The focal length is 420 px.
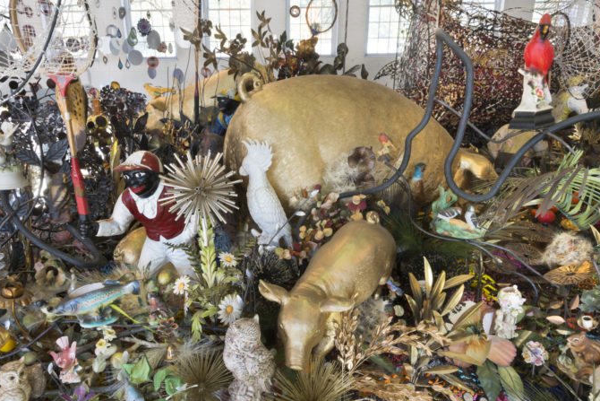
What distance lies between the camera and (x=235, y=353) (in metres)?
0.73

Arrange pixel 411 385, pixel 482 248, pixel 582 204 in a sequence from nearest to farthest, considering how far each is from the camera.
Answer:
pixel 411 385
pixel 482 248
pixel 582 204

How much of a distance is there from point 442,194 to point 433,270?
0.22m

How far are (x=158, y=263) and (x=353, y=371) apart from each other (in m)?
0.57

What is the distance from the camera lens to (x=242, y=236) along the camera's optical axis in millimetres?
1164

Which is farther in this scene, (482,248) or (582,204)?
(582,204)

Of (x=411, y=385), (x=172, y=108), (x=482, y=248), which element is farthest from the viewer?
(x=172, y=108)

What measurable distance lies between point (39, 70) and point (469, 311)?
3.57 ft

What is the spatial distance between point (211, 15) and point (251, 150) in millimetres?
4749

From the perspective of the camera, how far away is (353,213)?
42.4 inches

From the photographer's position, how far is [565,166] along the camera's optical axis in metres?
0.86

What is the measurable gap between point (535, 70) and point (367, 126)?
16.6 inches

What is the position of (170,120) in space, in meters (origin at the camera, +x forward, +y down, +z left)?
(1.44, -0.28, 0.45)

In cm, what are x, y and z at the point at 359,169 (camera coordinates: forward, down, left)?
(111, -8, -16)

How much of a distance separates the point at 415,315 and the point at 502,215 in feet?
1.05

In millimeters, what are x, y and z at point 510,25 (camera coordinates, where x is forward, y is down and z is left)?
(1720, -693, -832)

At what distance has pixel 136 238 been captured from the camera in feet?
3.78

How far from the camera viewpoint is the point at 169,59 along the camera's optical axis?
18.1 feet

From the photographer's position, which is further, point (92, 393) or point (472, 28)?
point (472, 28)

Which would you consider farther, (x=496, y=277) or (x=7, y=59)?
(x=496, y=277)

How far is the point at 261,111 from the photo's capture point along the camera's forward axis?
1148mm

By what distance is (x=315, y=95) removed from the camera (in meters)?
1.15

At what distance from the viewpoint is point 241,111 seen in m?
1.19
